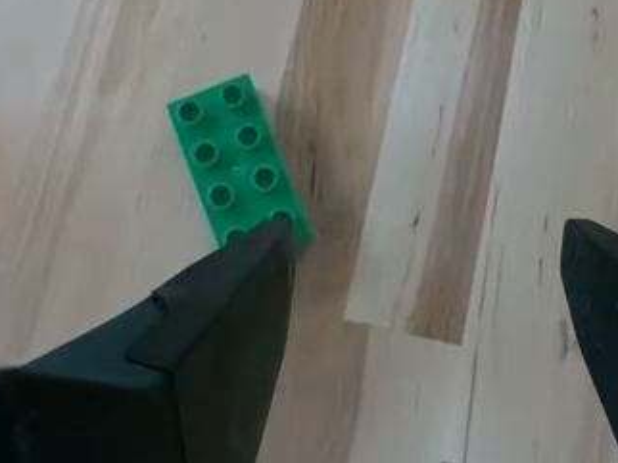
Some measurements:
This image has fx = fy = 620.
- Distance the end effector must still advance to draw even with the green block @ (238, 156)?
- 106 mm.
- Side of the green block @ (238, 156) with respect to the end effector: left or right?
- Left.
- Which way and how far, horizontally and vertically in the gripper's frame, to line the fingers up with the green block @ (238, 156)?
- Left: 61 mm, then down: 24 mm.
